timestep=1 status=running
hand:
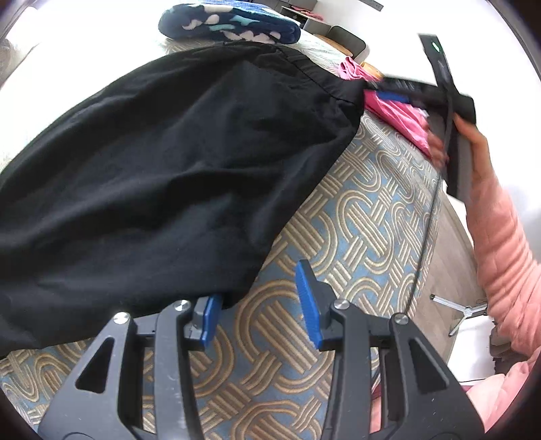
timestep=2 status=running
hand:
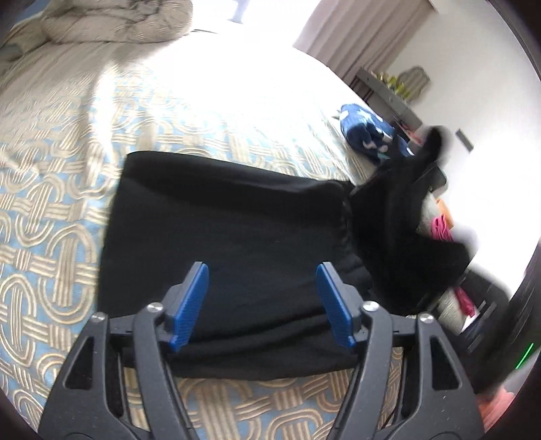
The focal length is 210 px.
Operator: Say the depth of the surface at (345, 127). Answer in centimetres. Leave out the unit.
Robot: 42.0
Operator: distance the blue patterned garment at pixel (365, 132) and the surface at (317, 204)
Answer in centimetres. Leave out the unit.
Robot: 24.8
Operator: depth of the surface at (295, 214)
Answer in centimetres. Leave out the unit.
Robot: 22.7
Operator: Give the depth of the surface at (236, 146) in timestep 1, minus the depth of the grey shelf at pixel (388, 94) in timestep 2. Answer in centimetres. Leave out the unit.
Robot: -150.5
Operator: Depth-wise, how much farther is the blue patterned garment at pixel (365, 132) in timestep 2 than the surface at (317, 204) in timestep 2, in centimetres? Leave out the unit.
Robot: 12.3
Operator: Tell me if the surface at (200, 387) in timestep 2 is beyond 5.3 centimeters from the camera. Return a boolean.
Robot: True
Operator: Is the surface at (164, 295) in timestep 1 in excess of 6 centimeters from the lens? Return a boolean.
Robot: True
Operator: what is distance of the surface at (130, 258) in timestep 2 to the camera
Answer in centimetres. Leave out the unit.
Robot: 14.6
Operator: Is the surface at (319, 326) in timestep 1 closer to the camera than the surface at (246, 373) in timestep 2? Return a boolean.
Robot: True
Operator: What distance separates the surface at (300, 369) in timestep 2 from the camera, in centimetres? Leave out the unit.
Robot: 15.1
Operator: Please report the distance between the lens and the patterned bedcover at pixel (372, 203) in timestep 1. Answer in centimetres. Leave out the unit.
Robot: 21.2
